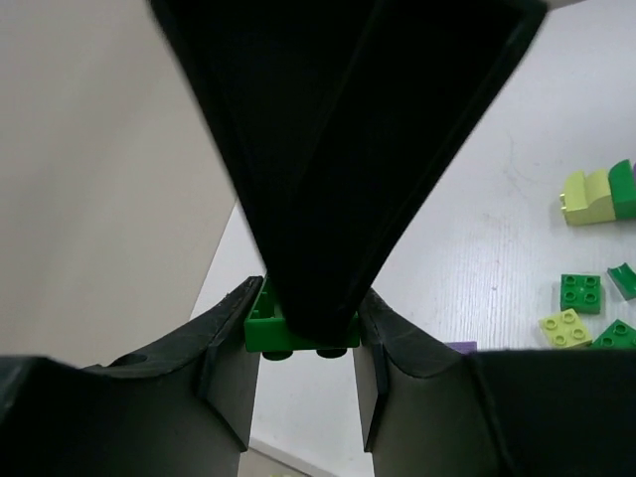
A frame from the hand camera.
Under 40 inches from the camera, the surface at (207, 238)? True or false? -> True
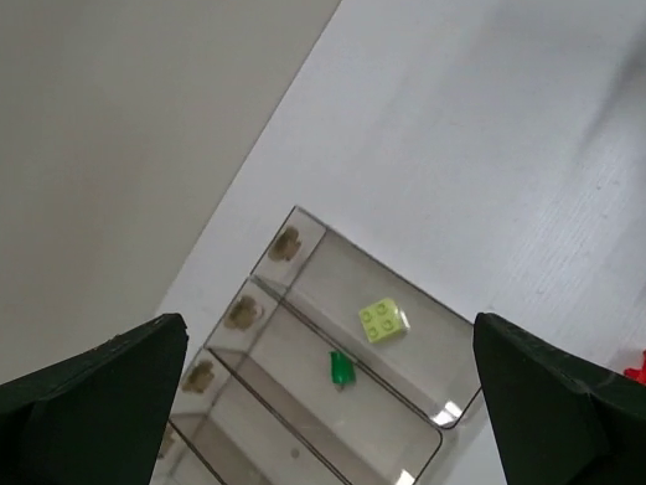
Under 10 inches from the camera, the surface at (0, 29)? True or false? -> False
